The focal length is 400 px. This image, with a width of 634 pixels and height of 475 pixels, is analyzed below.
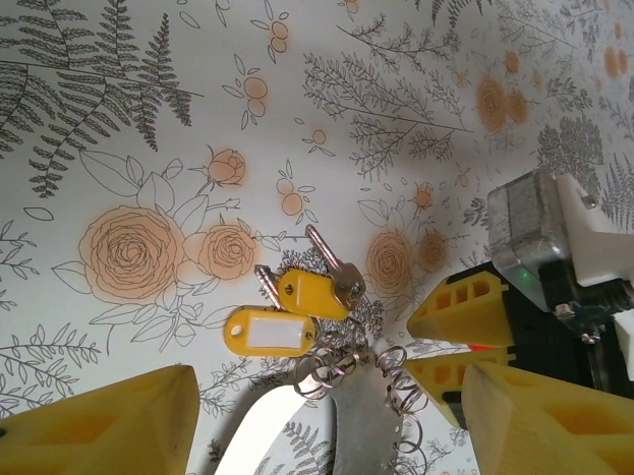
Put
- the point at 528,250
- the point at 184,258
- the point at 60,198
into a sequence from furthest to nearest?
the point at 184,258 → the point at 60,198 → the point at 528,250

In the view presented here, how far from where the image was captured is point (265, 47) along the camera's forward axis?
0.20 meters

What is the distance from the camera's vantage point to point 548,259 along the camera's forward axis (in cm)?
12.8

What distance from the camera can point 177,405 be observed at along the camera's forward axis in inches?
3.28

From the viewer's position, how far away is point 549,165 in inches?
14.65

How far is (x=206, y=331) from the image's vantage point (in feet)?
0.59

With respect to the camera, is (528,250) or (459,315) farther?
(459,315)

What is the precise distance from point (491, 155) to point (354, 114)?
0.14m

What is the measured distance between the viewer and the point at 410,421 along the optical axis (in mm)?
254

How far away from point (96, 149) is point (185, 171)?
0.118 feet

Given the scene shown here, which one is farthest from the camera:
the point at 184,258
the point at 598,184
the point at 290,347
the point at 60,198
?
the point at 598,184

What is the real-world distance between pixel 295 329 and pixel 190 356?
5.3 centimetres

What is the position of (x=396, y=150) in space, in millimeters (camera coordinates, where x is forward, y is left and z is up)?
(255, -51, 56)

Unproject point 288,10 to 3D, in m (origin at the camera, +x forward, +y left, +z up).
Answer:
(0.212, 0.015, 0.122)

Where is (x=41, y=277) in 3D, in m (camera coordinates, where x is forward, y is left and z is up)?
(0.147, 0.102, -0.015)

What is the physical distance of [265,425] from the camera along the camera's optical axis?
18.9cm

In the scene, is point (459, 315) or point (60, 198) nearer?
point (60, 198)

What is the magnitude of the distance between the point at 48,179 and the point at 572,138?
1.492ft

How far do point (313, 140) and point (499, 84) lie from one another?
0.20m

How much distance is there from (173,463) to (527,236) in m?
0.12

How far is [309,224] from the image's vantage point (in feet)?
0.70

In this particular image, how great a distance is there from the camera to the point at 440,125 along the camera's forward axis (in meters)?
0.28

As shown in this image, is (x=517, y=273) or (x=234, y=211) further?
(x=234, y=211)
